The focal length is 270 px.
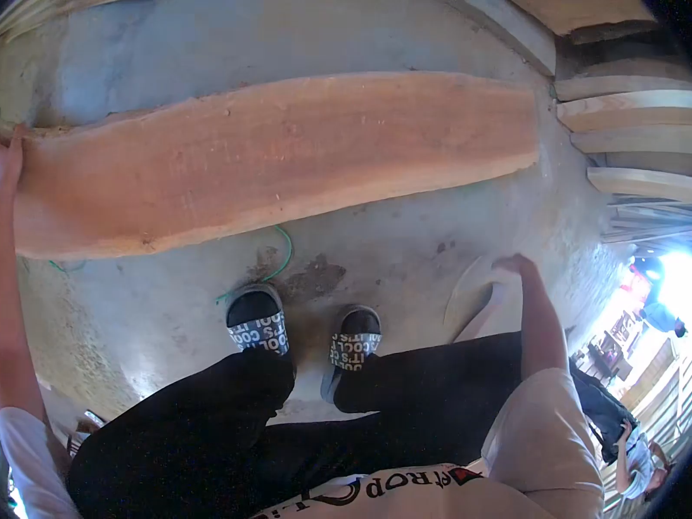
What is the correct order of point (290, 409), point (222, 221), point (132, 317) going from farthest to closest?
1. point (290, 409)
2. point (132, 317)
3. point (222, 221)

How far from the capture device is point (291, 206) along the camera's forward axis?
1.092ft

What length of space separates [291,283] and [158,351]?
361mm

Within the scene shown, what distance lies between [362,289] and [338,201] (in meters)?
0.23

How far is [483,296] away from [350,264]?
1.482 feet

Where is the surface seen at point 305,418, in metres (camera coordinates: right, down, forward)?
(-0.116, 0.495, 0.717)

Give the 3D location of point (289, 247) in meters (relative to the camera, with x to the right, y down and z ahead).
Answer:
(-0.094, -0.020, 0.438)

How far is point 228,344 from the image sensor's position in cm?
49.0

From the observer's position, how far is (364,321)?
1.808ft

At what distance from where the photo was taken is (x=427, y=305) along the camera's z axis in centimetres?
61.2

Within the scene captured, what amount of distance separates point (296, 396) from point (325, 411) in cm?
12.6

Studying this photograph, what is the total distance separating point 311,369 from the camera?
0.65 m

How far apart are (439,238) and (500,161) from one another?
209 millimetres

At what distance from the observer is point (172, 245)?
30.3cm

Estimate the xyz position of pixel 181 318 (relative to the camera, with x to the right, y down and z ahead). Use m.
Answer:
(-0.320, 0.118, 0.440)

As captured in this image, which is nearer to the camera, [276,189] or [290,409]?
[276,189]

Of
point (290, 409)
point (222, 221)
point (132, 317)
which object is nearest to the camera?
point (222, 221)

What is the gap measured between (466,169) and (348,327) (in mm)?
379

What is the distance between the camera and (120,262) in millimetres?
351

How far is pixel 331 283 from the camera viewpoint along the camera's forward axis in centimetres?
50.1

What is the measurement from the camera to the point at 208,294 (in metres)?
0.43
